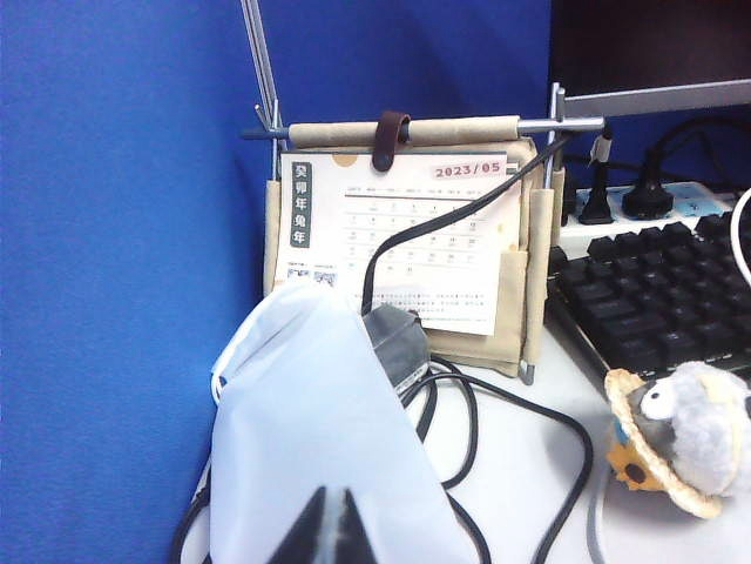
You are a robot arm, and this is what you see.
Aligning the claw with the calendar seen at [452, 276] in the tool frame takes 2.0 in right and 3.3 in down.
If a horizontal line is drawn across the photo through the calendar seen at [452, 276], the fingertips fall below it.
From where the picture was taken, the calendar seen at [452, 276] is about 13.5 in away.
